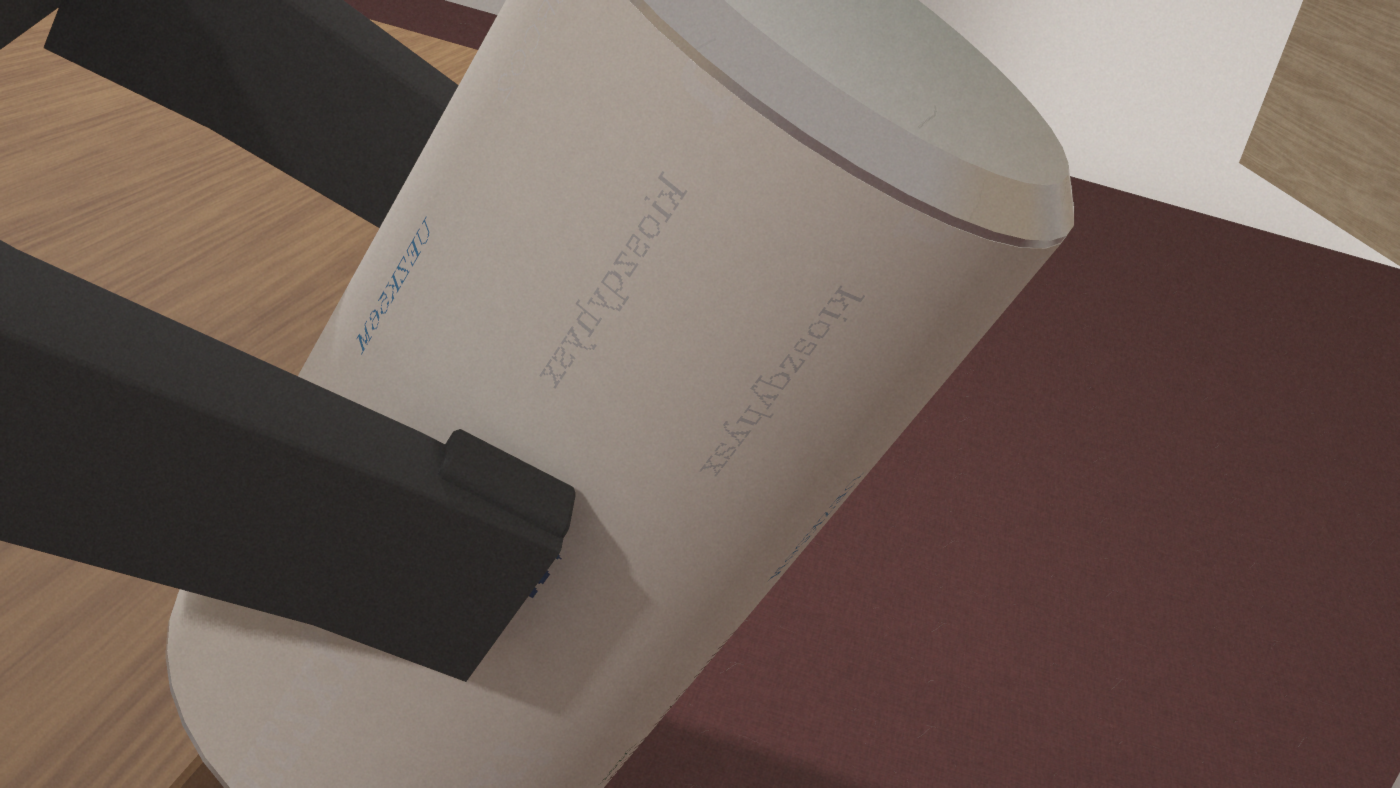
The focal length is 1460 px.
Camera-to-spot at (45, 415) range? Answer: 0.13 m
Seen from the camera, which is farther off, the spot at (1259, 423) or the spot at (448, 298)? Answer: the spot at (1259, 423)
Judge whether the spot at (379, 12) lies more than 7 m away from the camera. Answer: no
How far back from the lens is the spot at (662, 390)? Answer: 0.15 m
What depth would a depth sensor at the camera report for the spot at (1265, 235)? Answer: 4.34 m
